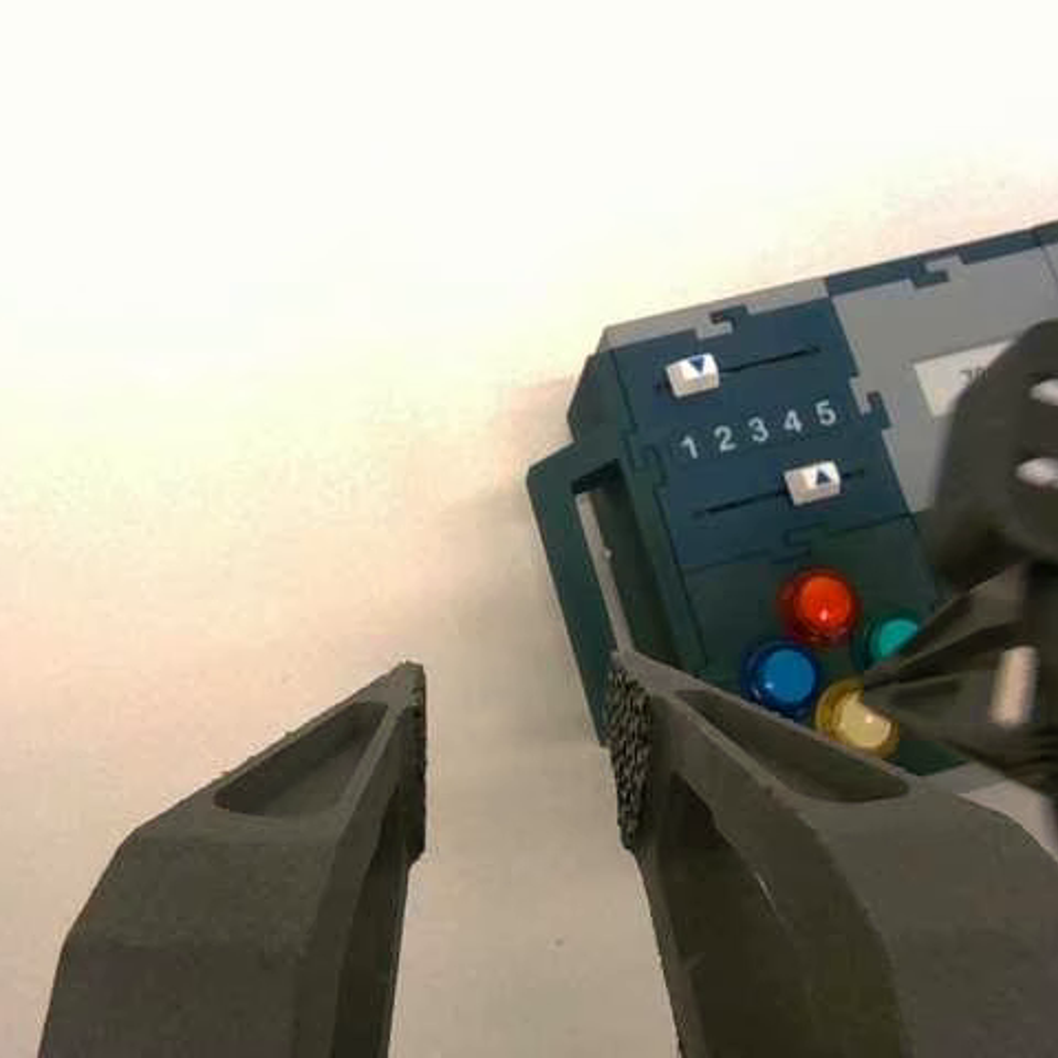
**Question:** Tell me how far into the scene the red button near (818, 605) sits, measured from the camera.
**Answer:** 36.8 centimeters

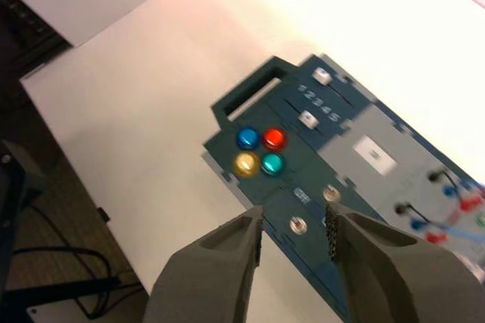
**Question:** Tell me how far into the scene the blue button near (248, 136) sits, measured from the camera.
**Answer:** 36.6 centimeters

